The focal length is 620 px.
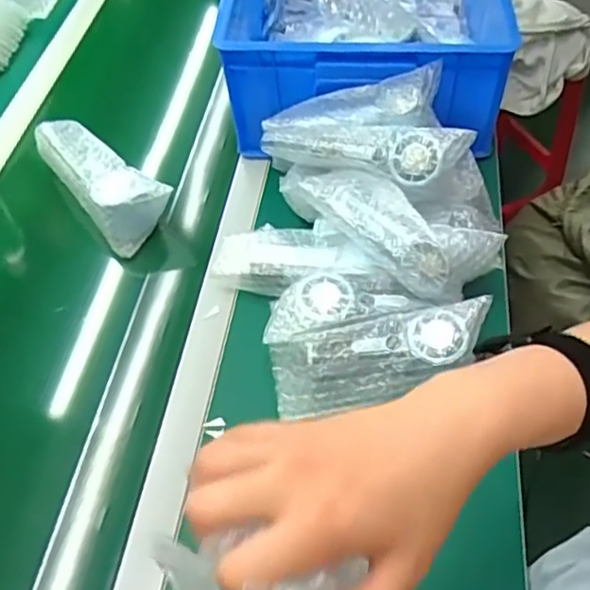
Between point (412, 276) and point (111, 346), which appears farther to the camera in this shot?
point (111, 346)

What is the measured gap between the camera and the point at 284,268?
669 mm

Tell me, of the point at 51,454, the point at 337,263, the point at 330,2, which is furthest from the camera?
the point at 51,454

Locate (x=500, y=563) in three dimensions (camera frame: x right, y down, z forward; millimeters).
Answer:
(172, 224, 501)

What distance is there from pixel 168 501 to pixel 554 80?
3.474 feet

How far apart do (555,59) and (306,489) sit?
1.181m

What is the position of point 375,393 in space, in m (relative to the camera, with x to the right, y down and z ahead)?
(0.077, 0.093, 0.581)

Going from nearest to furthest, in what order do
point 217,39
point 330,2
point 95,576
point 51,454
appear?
point 95,576 < point 217,39 < point 330,2 < point 51,454

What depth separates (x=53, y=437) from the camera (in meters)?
1.070

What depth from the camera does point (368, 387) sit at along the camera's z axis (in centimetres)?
58.4

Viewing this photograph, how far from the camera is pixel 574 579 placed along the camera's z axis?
1.352 ft

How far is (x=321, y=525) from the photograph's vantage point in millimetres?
233

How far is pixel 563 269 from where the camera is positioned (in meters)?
1.019

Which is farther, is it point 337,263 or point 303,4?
point 303,4

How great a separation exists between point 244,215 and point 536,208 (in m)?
0.646

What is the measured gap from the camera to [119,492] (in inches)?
23.09

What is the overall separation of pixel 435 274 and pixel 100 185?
40.0cm

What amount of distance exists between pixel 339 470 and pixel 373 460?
15 mm

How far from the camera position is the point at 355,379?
0.589m

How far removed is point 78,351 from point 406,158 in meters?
0.728

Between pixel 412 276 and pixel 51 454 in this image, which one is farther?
pixel 51 454

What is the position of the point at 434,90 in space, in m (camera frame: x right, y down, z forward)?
(0.157, -0.229, 0.688)

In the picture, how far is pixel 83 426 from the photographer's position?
42.11 inches
